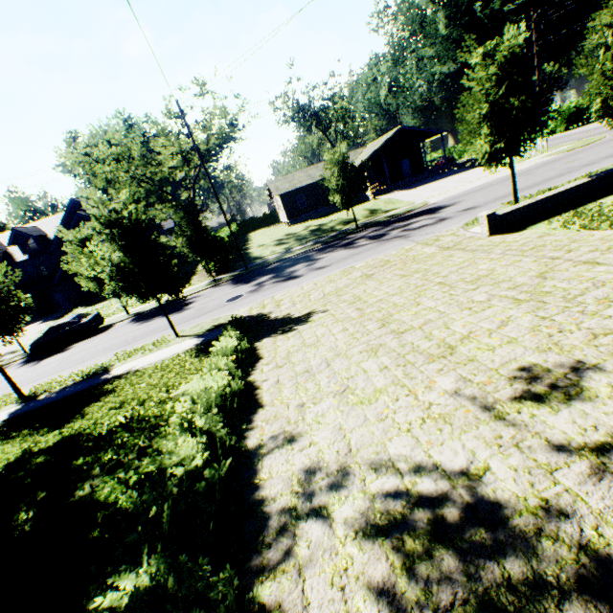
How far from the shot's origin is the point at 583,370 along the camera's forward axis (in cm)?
370

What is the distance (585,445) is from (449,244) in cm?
1132

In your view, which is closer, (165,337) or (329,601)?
(329,601)

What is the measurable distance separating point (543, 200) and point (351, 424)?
42.4ft

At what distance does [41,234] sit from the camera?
37.2m

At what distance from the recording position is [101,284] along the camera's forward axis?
73.0ft

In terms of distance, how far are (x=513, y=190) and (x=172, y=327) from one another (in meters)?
16.9

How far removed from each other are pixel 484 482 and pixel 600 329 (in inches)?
124

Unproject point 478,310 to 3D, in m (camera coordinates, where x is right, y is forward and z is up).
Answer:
(3.49, 6.22, -0.09)

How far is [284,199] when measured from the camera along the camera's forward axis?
40.0m

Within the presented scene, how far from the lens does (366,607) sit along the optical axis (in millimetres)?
2264

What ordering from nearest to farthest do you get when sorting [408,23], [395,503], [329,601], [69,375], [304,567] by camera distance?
[329,601] < [304,567] < [395,503] < [69,375] < [408,23]

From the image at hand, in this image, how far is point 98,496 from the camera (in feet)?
14.1

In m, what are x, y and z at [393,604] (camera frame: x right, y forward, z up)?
(0.63, 2.23, -2.17)

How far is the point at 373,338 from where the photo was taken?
676 centimetres

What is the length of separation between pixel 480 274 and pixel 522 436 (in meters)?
6.07

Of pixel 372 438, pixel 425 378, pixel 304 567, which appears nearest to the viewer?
pixel 304 567

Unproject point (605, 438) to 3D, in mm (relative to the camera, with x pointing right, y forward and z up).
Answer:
(2750, 2816, -1210)

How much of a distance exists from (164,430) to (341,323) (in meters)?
4.92

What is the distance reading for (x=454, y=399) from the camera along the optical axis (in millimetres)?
4004

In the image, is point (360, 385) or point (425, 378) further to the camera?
point (360, 385)

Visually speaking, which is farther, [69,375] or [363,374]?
[69,375]

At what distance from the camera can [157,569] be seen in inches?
90.2
